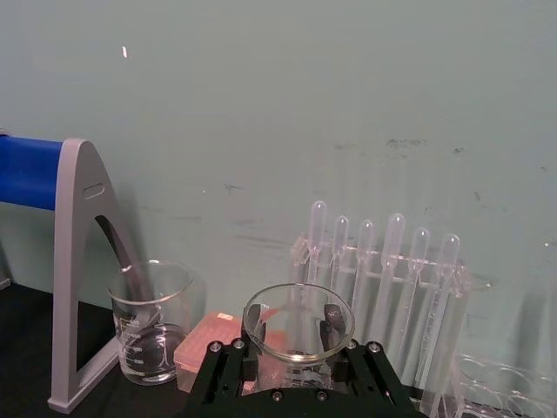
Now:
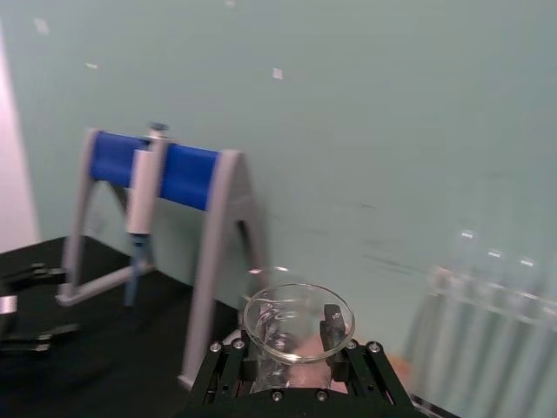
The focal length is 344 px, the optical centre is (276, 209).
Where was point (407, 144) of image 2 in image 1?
[262, 125]
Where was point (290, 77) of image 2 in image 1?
[139, 57]
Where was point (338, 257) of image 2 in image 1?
[211, 241]
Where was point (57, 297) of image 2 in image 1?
out of view
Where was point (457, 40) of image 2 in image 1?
[294, 24]
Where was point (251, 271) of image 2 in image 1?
[123, 269]
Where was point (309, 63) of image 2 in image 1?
[158, 42]
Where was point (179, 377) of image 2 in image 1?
[49, 400]
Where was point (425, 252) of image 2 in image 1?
[289, 227]
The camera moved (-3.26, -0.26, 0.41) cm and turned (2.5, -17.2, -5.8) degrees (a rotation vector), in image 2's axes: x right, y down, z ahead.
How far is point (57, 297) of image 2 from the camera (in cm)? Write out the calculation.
Match in image 1: out of view, so can't triangulate
Depth by eye: about 55.9 cm
